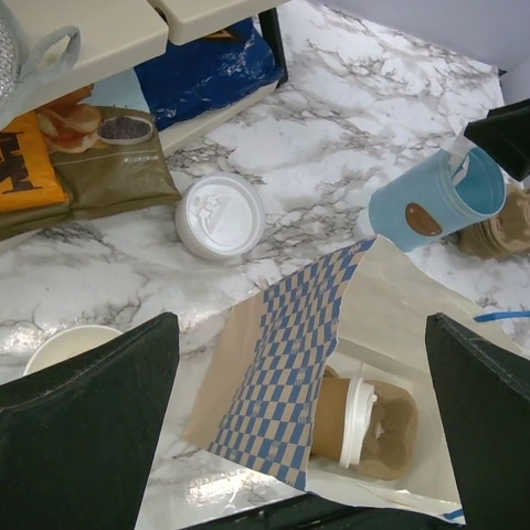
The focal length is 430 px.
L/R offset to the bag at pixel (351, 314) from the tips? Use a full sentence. I need to move sideways to line up with the bag at pixel (351, 314), and the move is 1.4 inches to the right.
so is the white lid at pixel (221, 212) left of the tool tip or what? Yes.
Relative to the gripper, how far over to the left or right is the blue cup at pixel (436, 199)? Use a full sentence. To line the gripper up with the blue cup at pixel (436, 199), it needs to move 5.8 inches to the right.
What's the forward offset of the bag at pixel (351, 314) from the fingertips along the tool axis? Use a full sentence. The approach depth from the fingertips to the bag at pixel (351, 314) is about 6.1 inches.
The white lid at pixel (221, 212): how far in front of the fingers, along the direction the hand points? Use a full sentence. Counting only the direction the gripper points, the white lid at pixel (221, 212) is ahead of the jaw tips by 10.7 inches.
